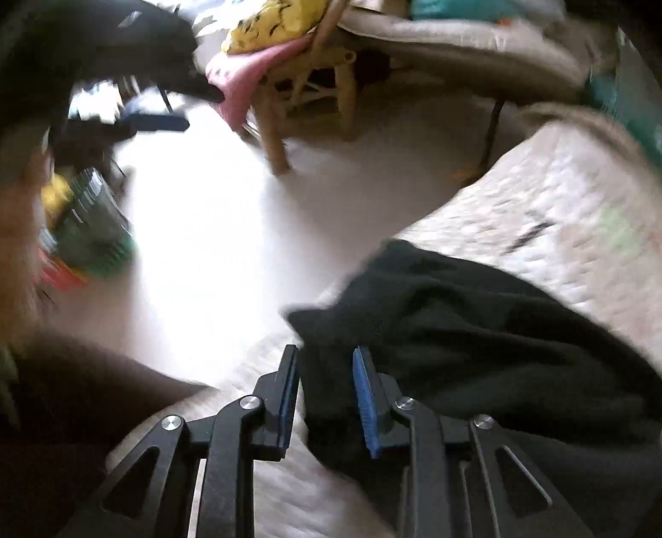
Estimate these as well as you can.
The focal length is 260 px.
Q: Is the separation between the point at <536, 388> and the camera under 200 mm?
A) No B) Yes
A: B) Yes
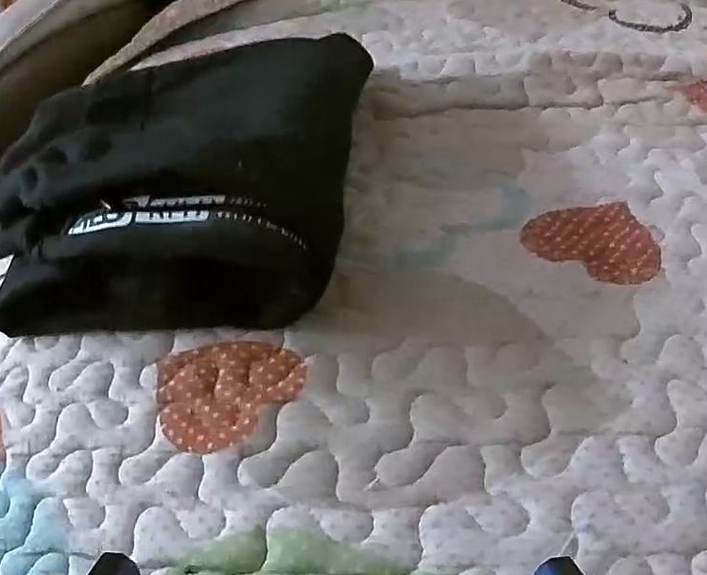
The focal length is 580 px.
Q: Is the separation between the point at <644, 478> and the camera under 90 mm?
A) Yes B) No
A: B) No
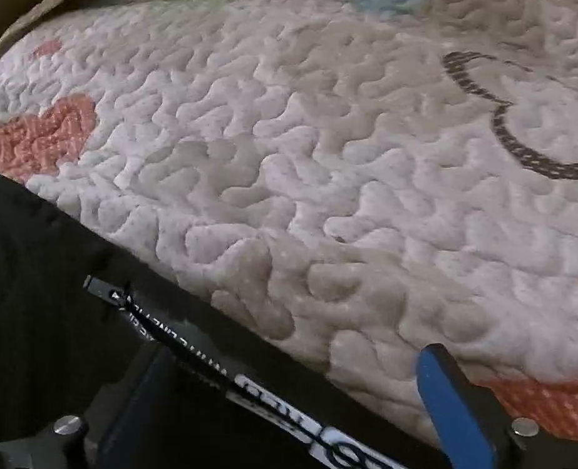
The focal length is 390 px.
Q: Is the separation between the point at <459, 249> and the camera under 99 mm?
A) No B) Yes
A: A) No
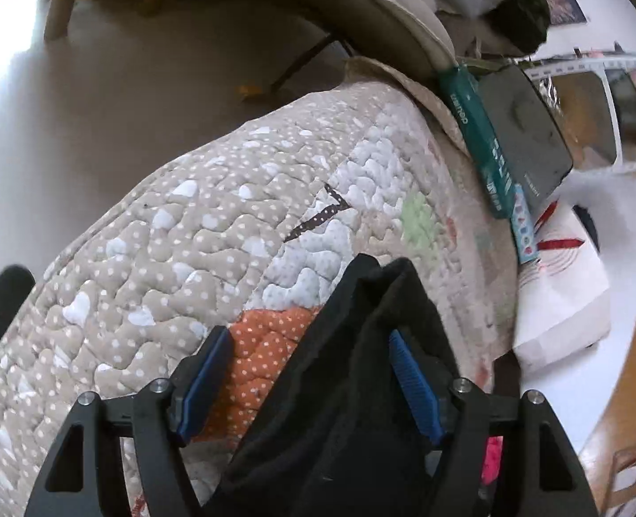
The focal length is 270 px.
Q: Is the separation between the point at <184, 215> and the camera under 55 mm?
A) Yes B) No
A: B) No
